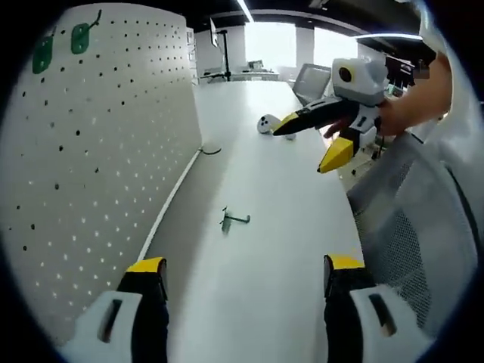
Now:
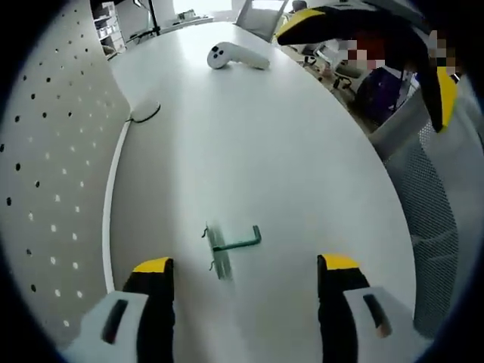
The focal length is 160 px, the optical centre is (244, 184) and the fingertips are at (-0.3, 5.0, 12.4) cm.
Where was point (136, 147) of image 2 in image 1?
[199, 169]
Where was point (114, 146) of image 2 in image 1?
[184, 165]
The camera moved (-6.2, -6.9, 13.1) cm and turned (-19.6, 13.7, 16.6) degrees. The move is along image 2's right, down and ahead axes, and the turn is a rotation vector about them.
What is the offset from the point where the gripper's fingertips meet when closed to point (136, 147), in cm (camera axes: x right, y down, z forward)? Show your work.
Same point in image 1: (199, 169)
Lens distortion: too large to triangulate
Estimated depth ≈ 17.4 cm
Right of the camera ≈ -14.3 cm
Down from the camera ≈ -5.0 cm
Offset = (right, down, depth) - fingertips = (-14.3, -5.0, 17.4) - (-0.3, 5.0, 12.4) = (-14.0, -10.0, 5.0) cm
If I closed now, would that point be between the fingertips? no
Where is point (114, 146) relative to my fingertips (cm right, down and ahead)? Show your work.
Same point in image 1: (184, 165)
Lens distortion: too large to triangulate
Estimated depth ≈ 15.9 cm
Right of the camera ≈ -17.5 cm
Down from the camera ≈ -5.2 cm
Offset = (right, down, depth) - fingertips = (-17.5, -5.2, 15.9) - (-0.3, 5.0, 12.4) = (-17.2, -10.2, 3.5) cm
If I closed now, would that point be between the fingertips? no
